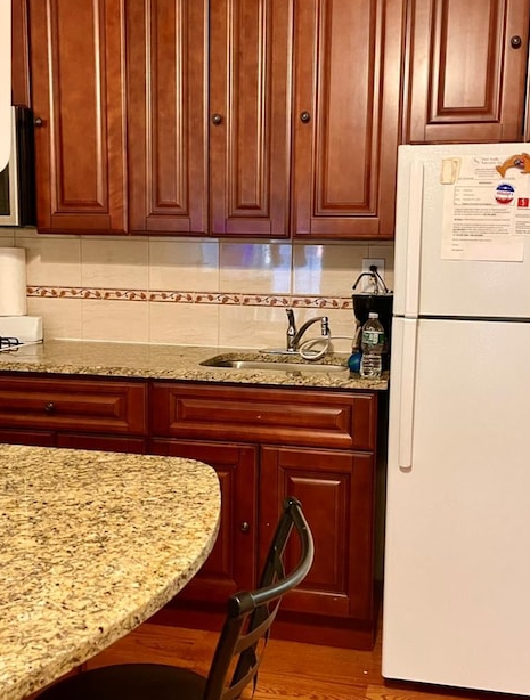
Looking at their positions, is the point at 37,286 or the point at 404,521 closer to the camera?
the point at 404,521

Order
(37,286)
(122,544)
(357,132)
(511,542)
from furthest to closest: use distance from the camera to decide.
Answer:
1. (37,286)
2. (357,132)
3. (511,542)
4. (122,544)

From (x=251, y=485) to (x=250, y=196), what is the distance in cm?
101

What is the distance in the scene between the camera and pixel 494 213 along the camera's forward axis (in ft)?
6.43

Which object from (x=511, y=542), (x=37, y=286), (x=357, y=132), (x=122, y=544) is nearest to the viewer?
(x=122, y=544)

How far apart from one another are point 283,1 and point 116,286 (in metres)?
1.29

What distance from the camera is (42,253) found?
10.1 ft

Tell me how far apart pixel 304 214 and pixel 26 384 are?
115 centimetres

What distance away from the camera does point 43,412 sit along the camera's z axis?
2.55 meters

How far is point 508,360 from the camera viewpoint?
200cm

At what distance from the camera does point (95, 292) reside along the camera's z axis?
120 inches

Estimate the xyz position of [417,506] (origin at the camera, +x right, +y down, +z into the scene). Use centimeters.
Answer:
(45, 46, 211)

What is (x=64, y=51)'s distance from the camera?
2.62 m

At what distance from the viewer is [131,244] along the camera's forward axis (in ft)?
9.83

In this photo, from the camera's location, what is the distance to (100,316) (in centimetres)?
306

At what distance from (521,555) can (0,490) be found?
149 centimetres

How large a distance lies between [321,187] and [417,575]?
1.30m

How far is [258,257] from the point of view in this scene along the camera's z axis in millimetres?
2888

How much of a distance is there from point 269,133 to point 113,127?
0.58m

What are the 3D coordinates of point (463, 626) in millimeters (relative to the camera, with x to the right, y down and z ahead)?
(587, 817, 2125)

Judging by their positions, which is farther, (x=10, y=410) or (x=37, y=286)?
(x=37, y=286)

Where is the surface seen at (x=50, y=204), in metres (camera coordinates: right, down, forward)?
(-0.81, -0.55, 2.71)
